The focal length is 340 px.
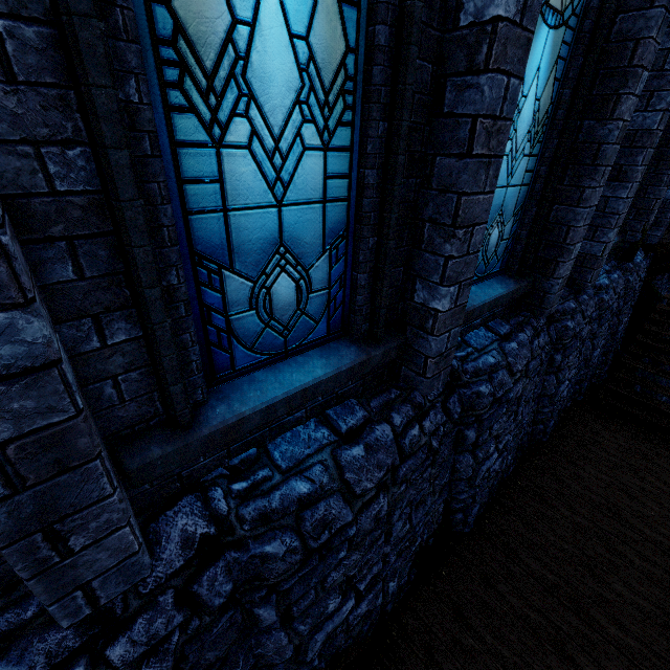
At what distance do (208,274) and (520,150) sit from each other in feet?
12.1

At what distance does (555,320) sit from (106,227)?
654 centimetres

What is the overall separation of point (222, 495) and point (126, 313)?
150 centimetres

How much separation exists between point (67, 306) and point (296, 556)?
2.30m

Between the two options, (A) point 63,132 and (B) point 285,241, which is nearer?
(A) point 63,132

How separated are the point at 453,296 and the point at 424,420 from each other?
4.69 ft

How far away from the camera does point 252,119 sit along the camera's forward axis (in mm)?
1787

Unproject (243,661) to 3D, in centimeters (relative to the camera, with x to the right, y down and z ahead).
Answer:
(-75, 266, 273)

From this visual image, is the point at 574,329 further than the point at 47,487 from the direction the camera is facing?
Yes

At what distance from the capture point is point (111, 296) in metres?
1.62

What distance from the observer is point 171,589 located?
2.15m

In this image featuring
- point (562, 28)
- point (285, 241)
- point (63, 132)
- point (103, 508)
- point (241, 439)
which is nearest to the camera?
point (63, 132)

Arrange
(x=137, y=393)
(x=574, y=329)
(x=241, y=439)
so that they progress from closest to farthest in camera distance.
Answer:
(x=137, y=393), (x=241, y=439), (x=574, y=329)

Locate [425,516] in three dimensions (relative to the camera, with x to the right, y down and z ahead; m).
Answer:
(1.19, 2.39, 4.40)

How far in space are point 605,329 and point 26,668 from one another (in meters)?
10.4

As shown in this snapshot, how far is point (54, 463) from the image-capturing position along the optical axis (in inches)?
53.0

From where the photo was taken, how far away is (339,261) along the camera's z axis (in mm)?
2602

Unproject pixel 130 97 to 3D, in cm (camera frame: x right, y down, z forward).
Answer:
(-84, -97, 137)

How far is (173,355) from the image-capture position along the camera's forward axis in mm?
1828

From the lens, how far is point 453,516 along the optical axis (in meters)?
4.97

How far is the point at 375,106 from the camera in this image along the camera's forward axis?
2.16m

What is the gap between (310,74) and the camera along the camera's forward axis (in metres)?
1.89

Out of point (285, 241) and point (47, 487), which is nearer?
point (47, 487)
